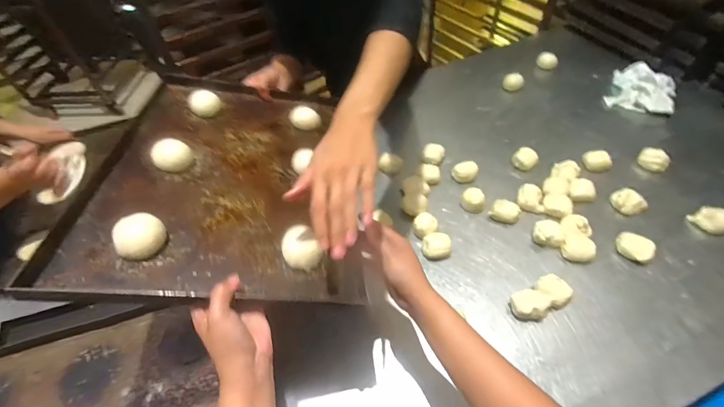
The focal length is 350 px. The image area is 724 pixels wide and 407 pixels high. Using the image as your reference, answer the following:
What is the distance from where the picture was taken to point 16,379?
0.59 m

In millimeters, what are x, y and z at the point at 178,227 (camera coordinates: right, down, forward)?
(-256, 34, 484)

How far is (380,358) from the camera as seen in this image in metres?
0.64

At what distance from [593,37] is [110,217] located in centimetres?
175.3

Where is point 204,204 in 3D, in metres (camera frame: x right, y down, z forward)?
(-0.240, 0.002, 0.526)

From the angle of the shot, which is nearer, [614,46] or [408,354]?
[408,354]

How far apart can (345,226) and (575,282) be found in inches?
21.85

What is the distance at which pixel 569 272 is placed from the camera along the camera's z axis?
711 mm

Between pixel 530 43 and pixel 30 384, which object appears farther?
pixel 530 43

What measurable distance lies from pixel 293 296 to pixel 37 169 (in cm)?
65.1

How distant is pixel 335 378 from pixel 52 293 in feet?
1.42

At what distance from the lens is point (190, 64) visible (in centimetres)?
123.6

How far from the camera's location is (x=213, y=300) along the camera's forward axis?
381 mm

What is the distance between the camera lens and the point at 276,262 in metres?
0.48

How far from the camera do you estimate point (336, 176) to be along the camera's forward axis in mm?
401

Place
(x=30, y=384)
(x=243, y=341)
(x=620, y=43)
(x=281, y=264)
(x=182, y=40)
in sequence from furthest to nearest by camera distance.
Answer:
(x=620, y=43) > (x=182, y=40) > (x=30, y=384) > (x=281, y=264) > (x=243, y=341)

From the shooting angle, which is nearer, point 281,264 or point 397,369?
point 281,264

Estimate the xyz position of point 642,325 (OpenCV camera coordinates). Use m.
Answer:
(0.513, 0.223, 0.649)

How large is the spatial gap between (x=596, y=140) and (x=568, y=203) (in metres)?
0.41

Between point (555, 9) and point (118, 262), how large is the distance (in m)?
2.02

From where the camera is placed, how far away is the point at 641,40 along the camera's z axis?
1.23 meters

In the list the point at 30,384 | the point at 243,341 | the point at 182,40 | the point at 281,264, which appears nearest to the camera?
the point at 243,341

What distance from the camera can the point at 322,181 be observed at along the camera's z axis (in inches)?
15.86
